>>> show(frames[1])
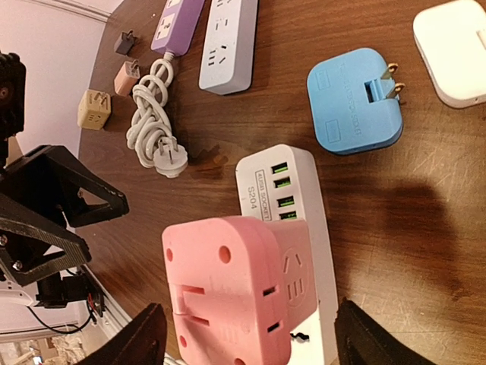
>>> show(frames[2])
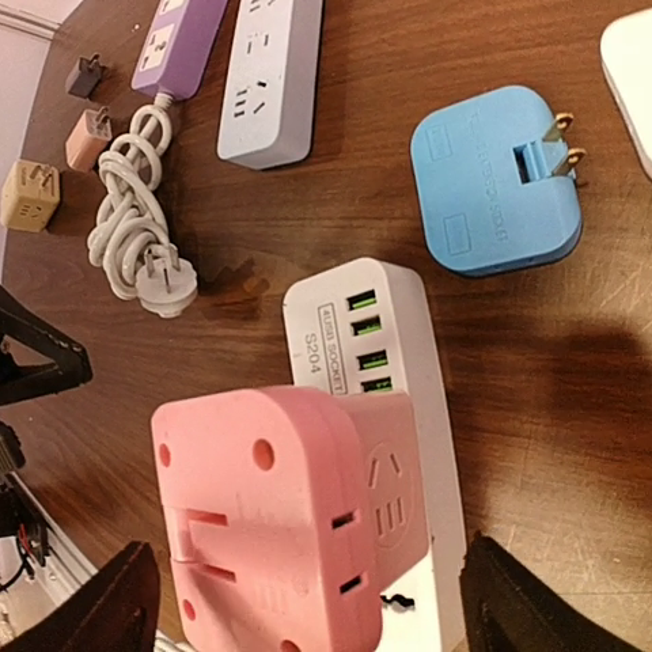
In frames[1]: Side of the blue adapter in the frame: right.
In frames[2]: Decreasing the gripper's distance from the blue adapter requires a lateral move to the right.
